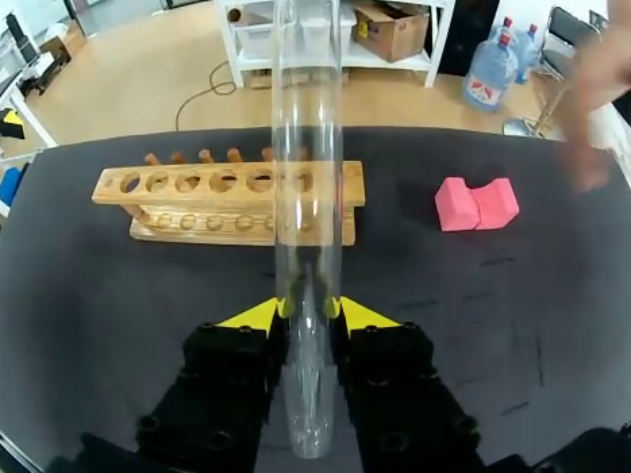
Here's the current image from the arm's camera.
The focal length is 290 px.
farther from camera (the spot at (191, 375) vs the spot at (447, 103)) = spot at (447, 103)
deeper object, the spot at (261, 65) vs the spot at (510, 207) = spot at (261, 65)
farthest of the spot at (138, 41) and the spot at (437, 52) = spot at (138, 41)
the spot at (233, 7) depth from viewpoint (m) = 1.0
distance the spot at (447, 103) to the spot at (233, 7) (m) = 1.3
Distance (the spot at (138, 41), the spot at (261, 65)) (m) = 1.8
